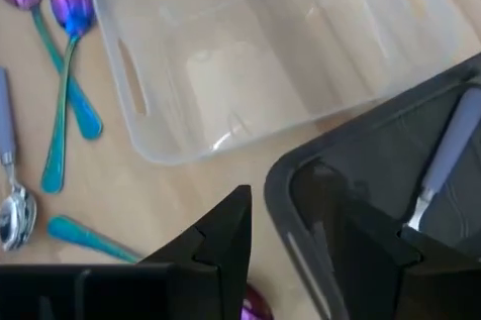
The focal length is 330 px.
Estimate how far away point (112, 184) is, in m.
0.275
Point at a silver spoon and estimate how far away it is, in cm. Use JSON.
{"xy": [16, 214], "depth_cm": 26.5}
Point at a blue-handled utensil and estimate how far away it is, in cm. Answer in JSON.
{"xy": [66, 229], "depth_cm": 27.3}
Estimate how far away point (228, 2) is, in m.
0.281
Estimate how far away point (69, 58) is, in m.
0.289
